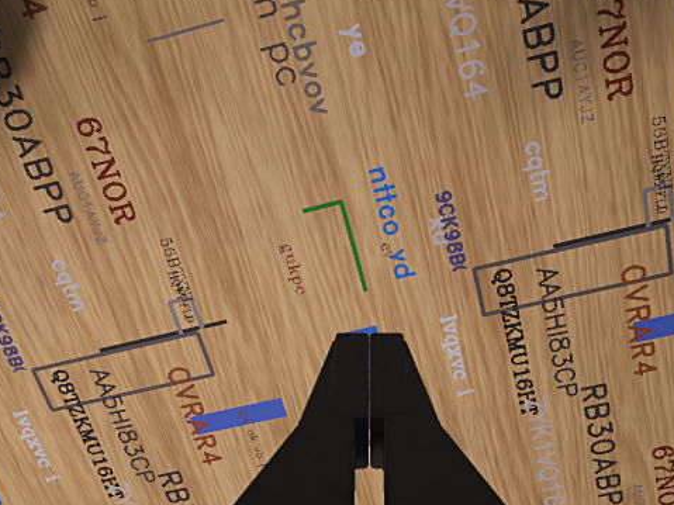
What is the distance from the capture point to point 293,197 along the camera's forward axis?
9.18 inches

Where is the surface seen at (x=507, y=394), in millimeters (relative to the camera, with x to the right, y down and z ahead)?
(77, 64, 251)

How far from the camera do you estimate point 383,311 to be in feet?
0.802

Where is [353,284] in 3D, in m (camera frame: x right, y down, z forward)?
(0.007, 0.014, 0.242)

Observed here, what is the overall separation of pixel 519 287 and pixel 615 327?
0.046 m

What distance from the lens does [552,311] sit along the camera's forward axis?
0.781ft

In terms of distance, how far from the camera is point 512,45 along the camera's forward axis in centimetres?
20.9

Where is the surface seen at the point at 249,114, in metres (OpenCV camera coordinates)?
(-0.034, -0.054, 0.225)

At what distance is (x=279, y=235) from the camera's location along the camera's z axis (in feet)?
0.782

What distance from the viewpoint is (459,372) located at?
0.819 feet

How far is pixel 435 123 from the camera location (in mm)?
220

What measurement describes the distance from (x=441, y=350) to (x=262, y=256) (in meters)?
0.087

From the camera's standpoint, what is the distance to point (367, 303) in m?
0.244

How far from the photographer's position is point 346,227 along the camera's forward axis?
0.235 m
